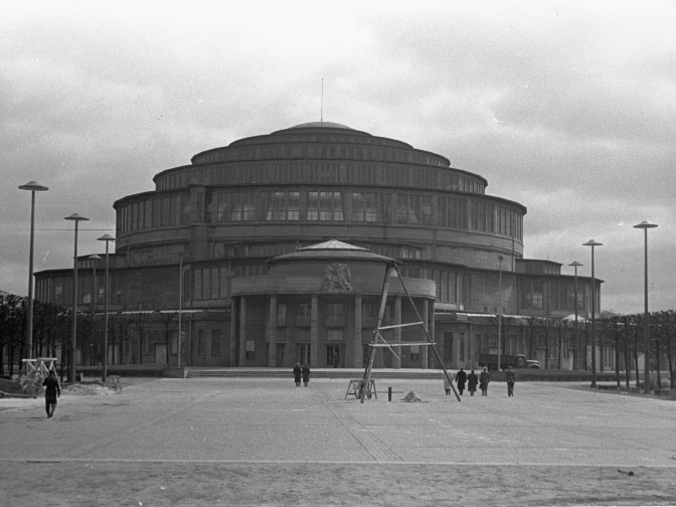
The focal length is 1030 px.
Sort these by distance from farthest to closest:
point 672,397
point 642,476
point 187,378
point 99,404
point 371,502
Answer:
point 187,378 → point 672,397 → point 99,404 → point 642,476 → point 371,502

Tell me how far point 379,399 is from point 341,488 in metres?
30.6

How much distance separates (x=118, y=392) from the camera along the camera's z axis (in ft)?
164

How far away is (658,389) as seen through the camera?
182 ft

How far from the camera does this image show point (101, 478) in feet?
56.3

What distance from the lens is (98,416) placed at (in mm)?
32663

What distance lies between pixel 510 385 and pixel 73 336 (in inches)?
889

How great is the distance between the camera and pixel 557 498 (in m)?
15.7

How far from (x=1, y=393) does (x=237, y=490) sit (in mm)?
30059

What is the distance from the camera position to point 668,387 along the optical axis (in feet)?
216

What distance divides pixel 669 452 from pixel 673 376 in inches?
1839

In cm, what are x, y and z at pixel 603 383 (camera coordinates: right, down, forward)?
(1954, 960, 7636)

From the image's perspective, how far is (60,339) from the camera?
250 ft

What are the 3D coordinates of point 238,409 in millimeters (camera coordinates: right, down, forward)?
(-3568, 5633, 37148)

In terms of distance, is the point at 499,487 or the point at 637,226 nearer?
the point at 499,487

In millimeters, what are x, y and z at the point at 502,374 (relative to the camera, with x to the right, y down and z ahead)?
(12371, 9120, 77838)

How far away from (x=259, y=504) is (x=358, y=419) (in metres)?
17.8

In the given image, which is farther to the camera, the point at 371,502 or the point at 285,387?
the point at 285,387

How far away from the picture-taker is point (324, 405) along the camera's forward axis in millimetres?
40621

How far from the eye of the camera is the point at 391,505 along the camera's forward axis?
48.8 ft

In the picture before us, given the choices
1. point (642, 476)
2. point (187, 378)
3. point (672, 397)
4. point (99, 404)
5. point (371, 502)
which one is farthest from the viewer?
point (187, 378)

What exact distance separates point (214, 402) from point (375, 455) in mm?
21318
